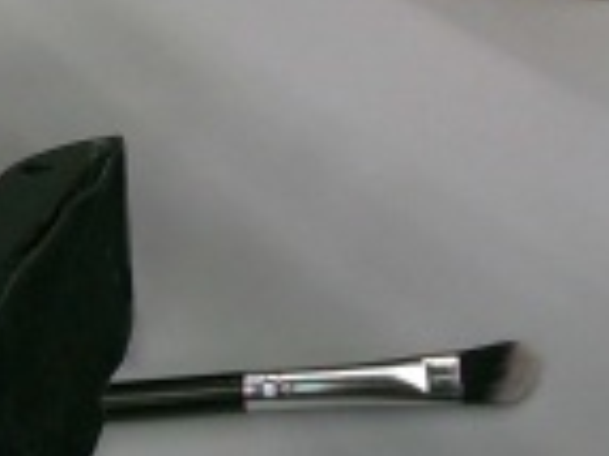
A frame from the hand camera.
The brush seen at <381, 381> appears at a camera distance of 18.0 cm.
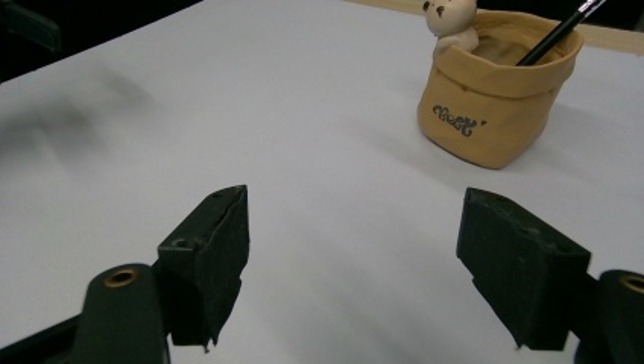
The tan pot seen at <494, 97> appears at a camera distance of 18.9 cm.
